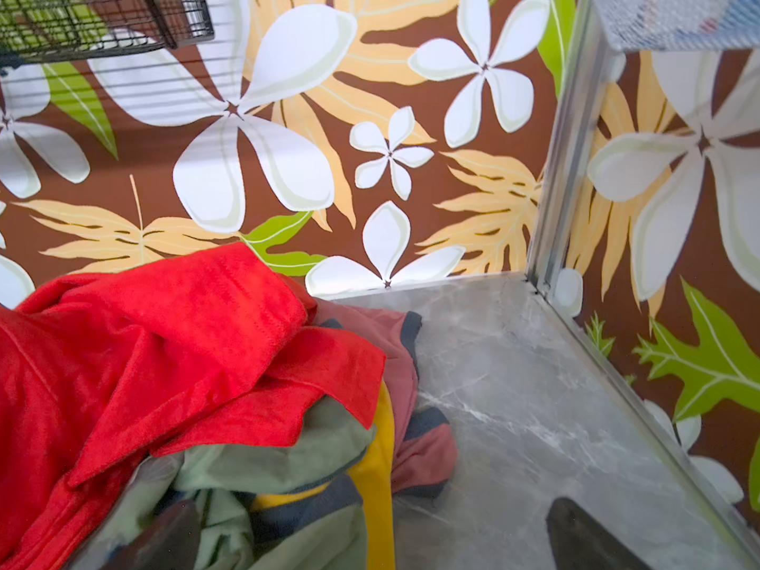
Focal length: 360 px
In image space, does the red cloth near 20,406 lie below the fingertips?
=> No
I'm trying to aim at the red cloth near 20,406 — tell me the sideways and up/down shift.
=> Left: 126 millimeters; up: 1 millimeter
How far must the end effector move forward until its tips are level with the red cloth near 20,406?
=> About 42 millimeters
